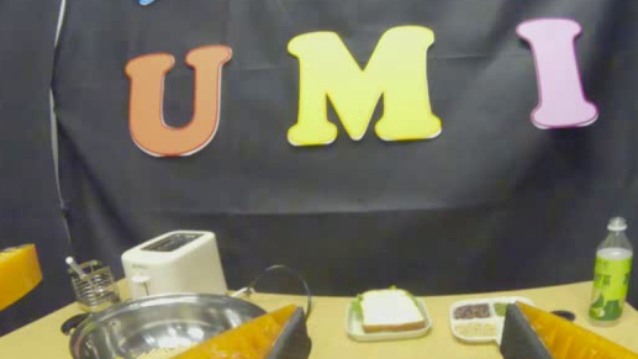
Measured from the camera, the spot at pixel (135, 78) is 97 centimeters away.
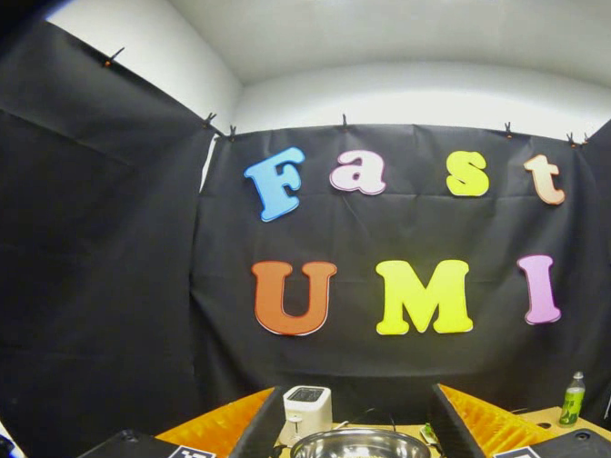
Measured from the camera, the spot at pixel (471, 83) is 172 centimeters away.
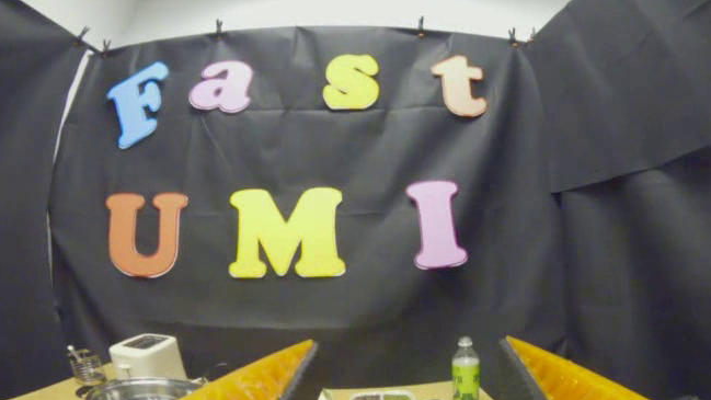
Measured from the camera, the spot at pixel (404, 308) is 103 centimeters away.
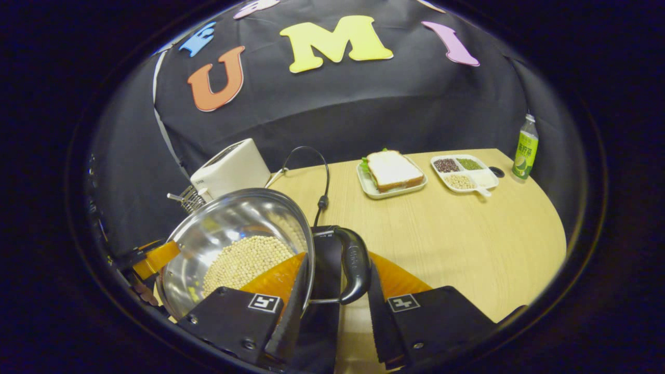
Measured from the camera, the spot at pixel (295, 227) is 18 centimeters away.
